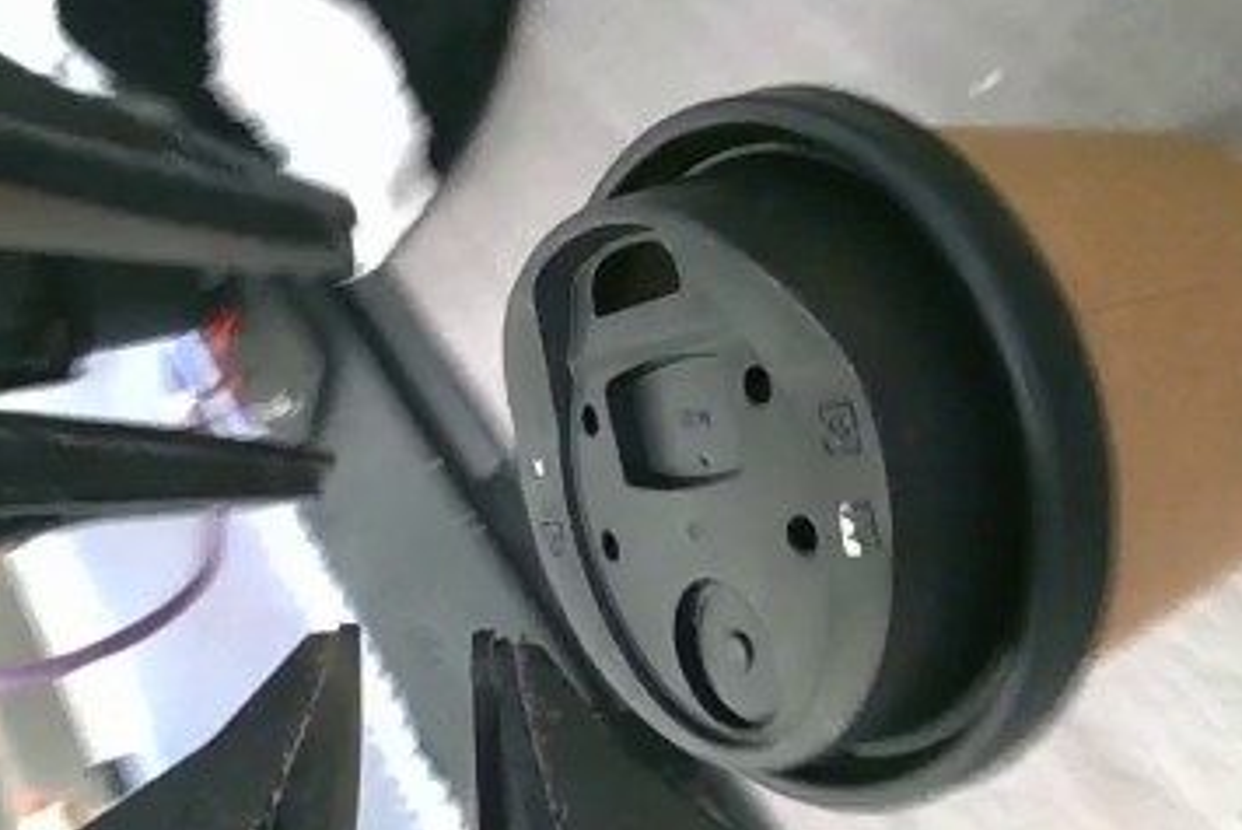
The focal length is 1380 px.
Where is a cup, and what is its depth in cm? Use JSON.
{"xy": [900, 411], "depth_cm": 13.8}
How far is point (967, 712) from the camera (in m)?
0.151
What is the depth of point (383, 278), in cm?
44.8
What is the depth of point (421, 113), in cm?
36.3
